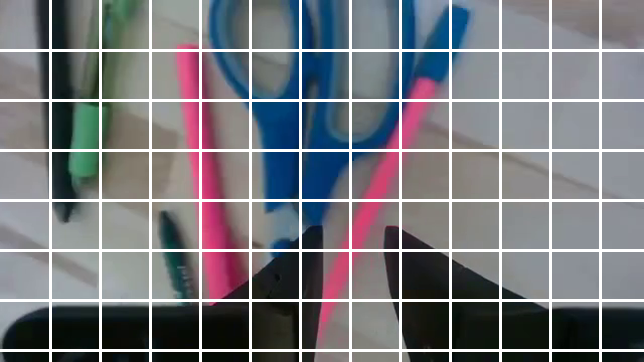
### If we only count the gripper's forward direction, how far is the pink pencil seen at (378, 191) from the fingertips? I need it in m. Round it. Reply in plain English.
It's 0.02 meters.

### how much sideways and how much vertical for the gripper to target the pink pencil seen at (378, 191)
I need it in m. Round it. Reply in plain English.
The offset is 0.01 meters to the right and 0.01 meters up.

